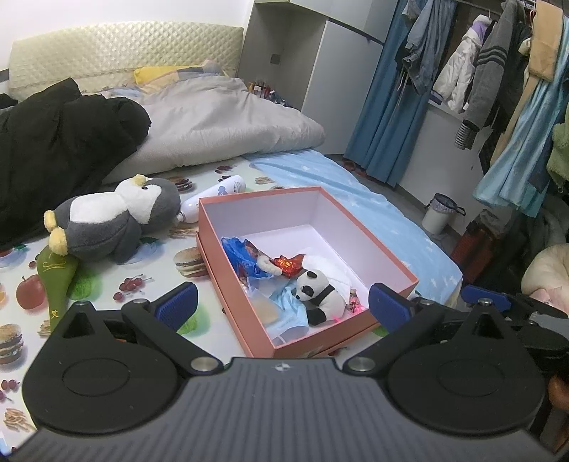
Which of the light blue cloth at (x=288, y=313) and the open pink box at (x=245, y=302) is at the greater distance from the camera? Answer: the light blue cloth
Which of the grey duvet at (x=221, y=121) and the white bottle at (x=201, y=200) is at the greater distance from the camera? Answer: the grey duvet
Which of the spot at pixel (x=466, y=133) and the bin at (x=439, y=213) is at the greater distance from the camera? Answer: the bin at (x=439, y=213)
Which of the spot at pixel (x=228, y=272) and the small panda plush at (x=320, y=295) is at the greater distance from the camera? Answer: the small panda plush at (x=320, y=295)
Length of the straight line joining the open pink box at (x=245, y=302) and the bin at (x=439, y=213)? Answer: 202.0 cm
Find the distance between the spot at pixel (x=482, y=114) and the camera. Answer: 77.8 cm
